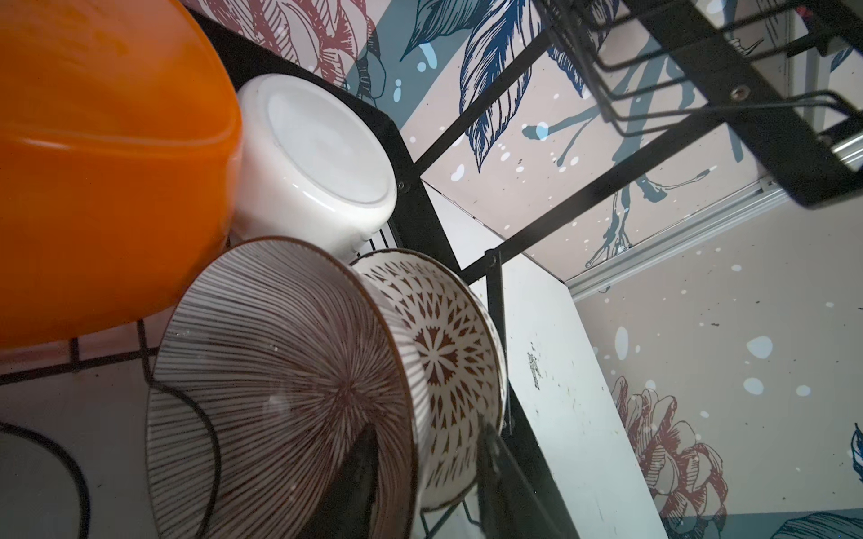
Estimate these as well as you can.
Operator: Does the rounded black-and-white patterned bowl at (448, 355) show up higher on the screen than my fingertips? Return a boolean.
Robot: True.
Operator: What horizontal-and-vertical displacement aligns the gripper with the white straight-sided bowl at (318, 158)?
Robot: Left 58 millimetres, up 62 millimetres.
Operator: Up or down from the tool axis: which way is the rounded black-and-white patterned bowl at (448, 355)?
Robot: Down.
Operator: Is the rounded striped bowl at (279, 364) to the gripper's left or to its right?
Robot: Left.
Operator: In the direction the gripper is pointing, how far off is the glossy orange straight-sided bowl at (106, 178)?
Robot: Approximately 18 millimetres.
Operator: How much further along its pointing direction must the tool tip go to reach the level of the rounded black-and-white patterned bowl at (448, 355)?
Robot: Approximately 76 millimetres.
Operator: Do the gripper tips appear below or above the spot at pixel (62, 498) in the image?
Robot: Above.
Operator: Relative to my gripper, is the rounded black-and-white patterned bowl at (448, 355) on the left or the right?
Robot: Right.
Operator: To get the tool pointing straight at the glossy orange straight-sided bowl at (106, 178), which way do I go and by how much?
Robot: Left 81 millimetres, up 71 millimetres.
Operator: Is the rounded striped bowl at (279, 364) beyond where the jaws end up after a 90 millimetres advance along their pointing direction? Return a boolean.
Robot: False
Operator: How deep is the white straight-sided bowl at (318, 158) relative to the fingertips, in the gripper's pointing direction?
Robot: Approximately 110 millimetres.
